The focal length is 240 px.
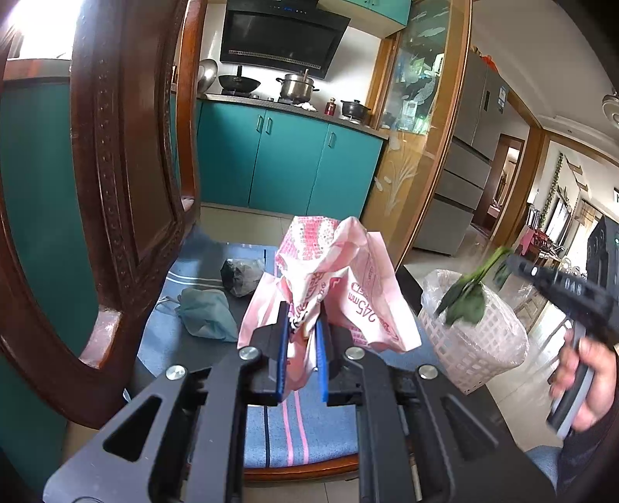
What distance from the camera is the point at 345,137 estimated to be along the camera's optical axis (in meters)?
1.471

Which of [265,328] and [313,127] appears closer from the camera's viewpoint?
[265,328]

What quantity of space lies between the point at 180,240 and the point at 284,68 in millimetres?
1839

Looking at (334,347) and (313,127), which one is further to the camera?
(313,127)

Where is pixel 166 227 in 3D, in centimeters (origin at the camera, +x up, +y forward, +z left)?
(2.8, 27.0, 17.1)

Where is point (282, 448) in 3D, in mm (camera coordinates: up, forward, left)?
(-180, 159, 16)

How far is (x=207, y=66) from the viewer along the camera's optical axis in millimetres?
1229

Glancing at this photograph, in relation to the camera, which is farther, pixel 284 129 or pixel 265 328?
pixel 284 129

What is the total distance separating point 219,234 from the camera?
4.352 ft

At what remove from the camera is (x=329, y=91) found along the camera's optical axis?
5.549 feet

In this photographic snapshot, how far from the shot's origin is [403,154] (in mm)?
1330

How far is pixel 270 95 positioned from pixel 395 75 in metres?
1.018

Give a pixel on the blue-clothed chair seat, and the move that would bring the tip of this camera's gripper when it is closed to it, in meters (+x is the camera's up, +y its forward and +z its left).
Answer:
[302, 437], offset (-0.146, 0.046, -0.002)

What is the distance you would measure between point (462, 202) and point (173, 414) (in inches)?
84.96

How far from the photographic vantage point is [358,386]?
2.52 inches

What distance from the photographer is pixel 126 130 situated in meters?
0.152

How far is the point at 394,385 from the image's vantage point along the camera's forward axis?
64 mm

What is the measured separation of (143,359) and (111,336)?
10.0cm
